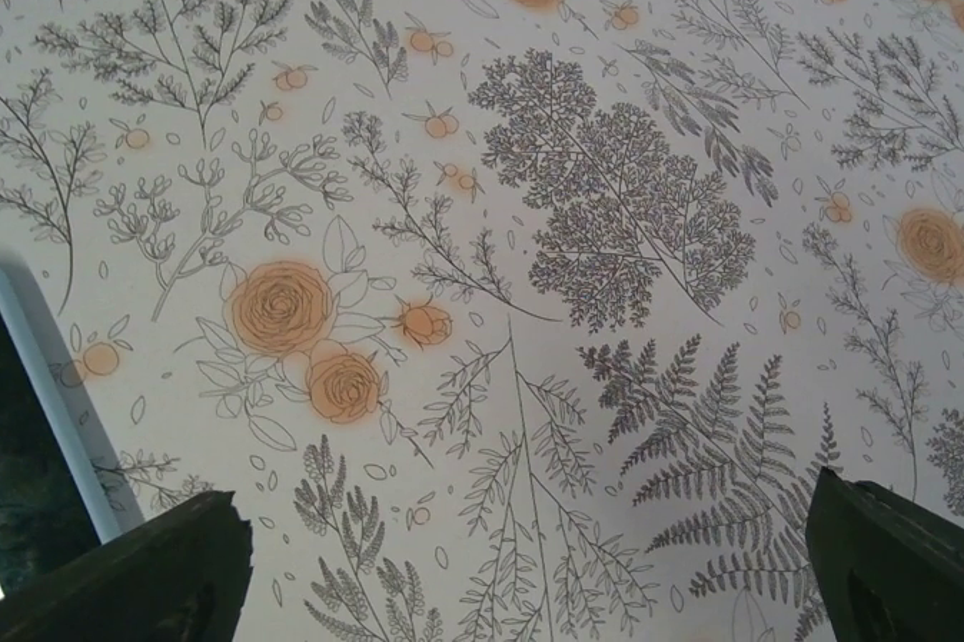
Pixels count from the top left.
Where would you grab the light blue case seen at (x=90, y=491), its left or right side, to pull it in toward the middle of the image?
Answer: Right.
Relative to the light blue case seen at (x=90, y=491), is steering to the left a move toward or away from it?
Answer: Toward.
